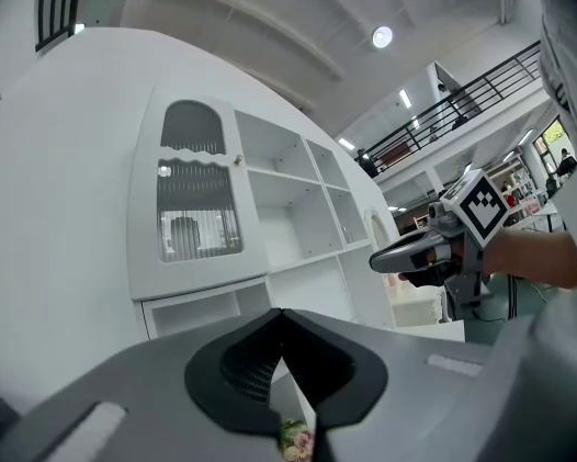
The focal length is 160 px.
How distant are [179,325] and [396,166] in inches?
139.87

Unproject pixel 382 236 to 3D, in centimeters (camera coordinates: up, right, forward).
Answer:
(-5.0, 91.5, 151.1)

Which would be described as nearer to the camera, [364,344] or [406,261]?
[364,344]

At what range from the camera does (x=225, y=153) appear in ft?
1.322

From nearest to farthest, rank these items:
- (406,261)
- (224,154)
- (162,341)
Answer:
1. (162,341)
2. (406,261)
3. (224,154)

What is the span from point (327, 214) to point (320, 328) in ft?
1.876

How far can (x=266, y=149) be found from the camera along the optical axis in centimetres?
72.7

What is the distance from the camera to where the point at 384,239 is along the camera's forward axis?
1.506 metres

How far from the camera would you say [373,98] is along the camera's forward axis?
275.2cm

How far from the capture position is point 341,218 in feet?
2.734

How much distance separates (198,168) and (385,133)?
4935mm

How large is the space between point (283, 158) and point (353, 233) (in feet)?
1.655

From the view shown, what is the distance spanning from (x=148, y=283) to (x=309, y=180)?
1.890 ft

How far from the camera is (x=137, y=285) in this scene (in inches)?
7.94

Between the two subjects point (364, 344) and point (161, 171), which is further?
point (161, 171)

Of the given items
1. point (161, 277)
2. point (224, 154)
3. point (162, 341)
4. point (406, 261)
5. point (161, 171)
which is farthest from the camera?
point (224, 154)

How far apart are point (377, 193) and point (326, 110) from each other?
2901 mm

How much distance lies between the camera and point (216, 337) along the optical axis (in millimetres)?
70

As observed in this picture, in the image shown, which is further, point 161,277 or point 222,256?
point 222,256

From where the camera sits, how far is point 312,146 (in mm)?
779

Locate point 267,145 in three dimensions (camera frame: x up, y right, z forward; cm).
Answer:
(39.0, -9.3, 70.1)

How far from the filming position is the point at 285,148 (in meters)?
0.757

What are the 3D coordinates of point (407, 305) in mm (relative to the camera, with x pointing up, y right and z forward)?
(-470, 768, 887)
